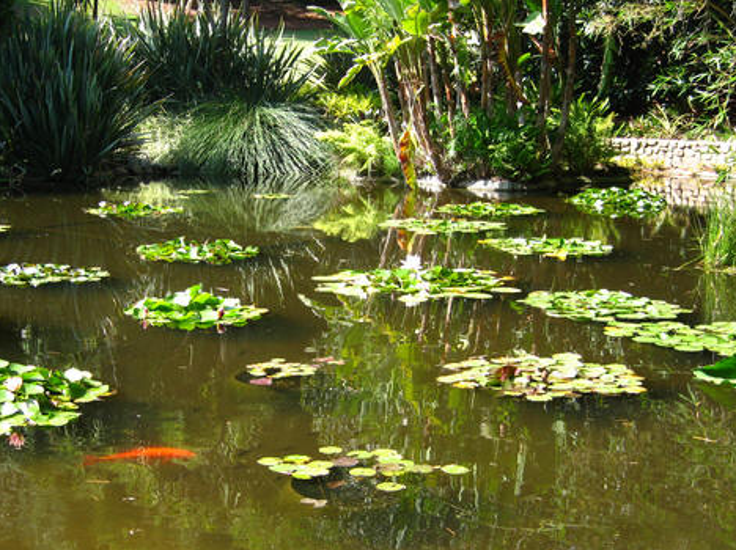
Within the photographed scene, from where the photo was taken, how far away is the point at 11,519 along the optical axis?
111 inches

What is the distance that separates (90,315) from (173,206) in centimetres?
472

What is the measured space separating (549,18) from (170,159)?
5.32 meters

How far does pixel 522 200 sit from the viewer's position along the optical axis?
11.1 metres

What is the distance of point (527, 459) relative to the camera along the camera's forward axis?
3375mm

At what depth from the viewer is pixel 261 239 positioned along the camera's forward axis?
26.9 ft

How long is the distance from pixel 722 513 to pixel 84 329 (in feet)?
11.0

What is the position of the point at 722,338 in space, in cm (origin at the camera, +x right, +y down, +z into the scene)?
(174, 32, 486)

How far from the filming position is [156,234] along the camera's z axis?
8.33m

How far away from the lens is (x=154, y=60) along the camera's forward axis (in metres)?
14.8

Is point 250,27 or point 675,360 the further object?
point 250,27

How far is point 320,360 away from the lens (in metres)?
4.59

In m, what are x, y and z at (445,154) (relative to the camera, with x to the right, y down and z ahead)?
(0.94, -1.45, 12.10)

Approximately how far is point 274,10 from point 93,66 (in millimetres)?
25701

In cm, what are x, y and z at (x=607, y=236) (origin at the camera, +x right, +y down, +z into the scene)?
(205, -32, 849)

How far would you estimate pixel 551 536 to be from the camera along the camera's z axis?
2.81m

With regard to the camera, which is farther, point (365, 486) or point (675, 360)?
point (675, 360)

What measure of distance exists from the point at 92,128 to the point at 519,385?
8.89 m

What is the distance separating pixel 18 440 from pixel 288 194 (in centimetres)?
843

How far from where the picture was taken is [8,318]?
530 cm

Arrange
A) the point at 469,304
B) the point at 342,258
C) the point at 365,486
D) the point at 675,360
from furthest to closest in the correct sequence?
the point at 342,258 > the point at 469,304 > the point at 675,360 > the point at 365,486

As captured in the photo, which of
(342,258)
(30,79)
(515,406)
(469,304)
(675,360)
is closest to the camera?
(515,406)

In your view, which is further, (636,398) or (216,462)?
(636,398)
